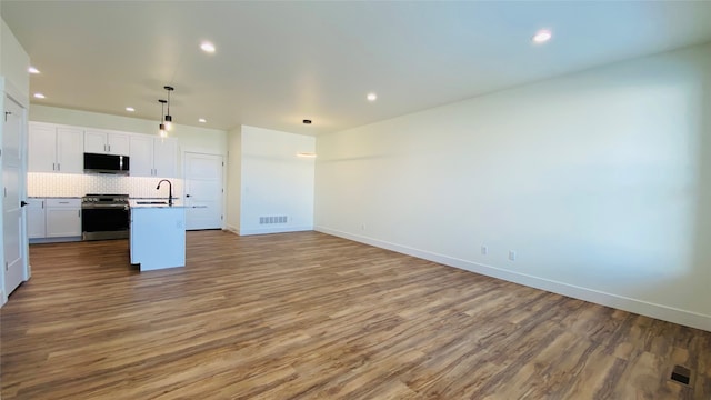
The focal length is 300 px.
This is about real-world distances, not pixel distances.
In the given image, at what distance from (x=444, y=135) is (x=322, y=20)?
3204mm

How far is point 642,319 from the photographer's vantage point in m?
3.19

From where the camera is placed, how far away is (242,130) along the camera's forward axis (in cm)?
749

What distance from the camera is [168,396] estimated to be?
181 centimetres

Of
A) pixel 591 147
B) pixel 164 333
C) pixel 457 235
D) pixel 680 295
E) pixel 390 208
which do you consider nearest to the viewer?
pixel 164 333

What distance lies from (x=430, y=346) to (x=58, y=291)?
4189 mm

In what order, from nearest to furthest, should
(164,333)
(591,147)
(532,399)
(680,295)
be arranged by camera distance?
1. (532,399)
2. (164,333)
3. (680,295)
4. (591,147)

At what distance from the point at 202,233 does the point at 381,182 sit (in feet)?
15.8

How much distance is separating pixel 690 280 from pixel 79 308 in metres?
6.23

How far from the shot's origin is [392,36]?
302 centimetres

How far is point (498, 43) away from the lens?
311 centimetres

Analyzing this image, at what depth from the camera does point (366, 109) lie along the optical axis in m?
5.73

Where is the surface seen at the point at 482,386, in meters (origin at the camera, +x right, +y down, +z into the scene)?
(0.87, 1.27, 2.03)

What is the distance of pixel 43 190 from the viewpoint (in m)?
6.18

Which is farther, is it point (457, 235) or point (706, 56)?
point (457, 235)

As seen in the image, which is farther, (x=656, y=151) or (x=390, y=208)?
(x=390, y=208)

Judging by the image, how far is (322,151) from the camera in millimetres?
8539

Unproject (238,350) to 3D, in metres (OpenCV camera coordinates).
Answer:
(-0.93, 1.19, 2.35)

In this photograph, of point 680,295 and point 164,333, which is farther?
point 680,295

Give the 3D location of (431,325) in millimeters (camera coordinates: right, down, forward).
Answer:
(745, 1224, 2912)

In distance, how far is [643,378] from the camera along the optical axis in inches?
86.0

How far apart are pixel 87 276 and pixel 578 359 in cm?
570

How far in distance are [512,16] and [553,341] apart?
291 cm
